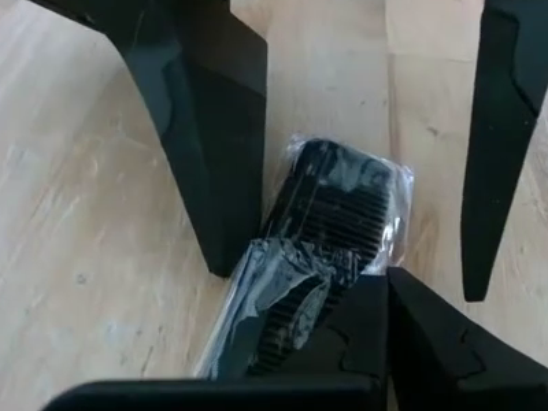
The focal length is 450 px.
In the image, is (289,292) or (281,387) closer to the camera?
(281,387)

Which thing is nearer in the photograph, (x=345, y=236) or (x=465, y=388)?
(x=465, y=388)

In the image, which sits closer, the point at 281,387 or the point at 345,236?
the point at 281,387

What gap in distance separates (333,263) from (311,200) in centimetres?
2.1

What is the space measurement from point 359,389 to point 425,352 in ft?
0.124

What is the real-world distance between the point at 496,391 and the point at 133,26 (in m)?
0.093

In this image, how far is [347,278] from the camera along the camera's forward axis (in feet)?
0.349

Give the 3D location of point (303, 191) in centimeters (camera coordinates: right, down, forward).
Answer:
(0.9, -0.4, 12.6)

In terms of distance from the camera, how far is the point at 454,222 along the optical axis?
128 millimetres

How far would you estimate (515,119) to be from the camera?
8.2cm

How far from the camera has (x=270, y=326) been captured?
0.336 ft

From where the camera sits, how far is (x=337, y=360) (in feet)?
0.204

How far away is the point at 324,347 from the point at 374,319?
13 mm

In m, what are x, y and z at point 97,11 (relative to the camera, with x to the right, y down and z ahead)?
(-0.035, -0.039, 0.096)

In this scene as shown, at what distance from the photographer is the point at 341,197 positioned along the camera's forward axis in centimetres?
12.2

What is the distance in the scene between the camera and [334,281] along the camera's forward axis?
10.7 centimetres

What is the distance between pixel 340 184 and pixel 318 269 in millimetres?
28

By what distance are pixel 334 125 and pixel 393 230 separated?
4.9 centimetres

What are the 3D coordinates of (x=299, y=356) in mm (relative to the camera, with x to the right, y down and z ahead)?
(4, 22, 65)

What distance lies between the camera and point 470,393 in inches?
2.00

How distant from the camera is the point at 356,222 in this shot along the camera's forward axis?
0.116 metres
